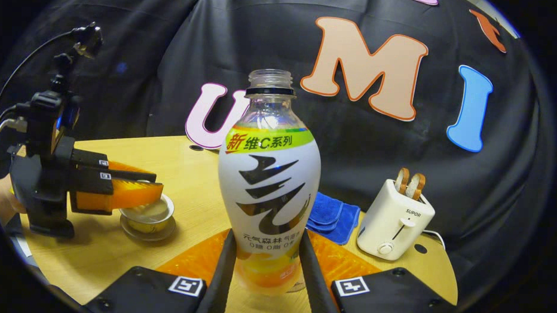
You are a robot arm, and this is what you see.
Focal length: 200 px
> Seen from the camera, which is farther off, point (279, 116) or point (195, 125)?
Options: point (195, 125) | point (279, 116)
point (195, 125)
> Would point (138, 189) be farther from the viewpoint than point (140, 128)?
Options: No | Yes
No
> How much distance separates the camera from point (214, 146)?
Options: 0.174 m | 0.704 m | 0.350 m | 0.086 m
0.704 m
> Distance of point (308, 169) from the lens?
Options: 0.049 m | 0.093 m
0.093 m
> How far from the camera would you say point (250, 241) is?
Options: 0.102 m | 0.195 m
0.102 m
